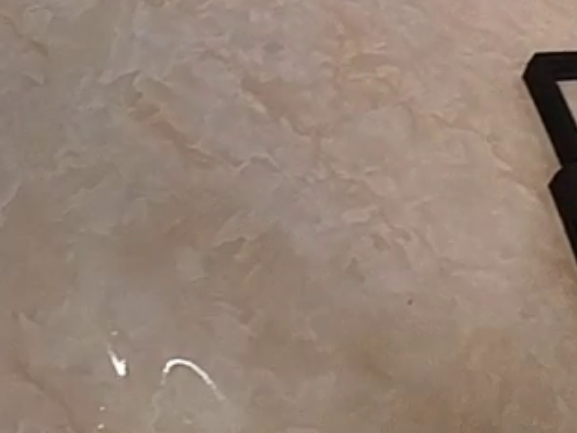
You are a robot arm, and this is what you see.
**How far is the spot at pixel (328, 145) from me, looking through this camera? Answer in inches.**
12.2

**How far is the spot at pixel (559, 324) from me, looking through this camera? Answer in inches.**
11.0

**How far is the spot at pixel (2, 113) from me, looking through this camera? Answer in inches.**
11.7

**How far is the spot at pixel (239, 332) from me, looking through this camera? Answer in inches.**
10.3

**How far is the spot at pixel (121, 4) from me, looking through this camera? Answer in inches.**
13.4

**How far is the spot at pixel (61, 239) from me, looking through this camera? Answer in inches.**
10.7

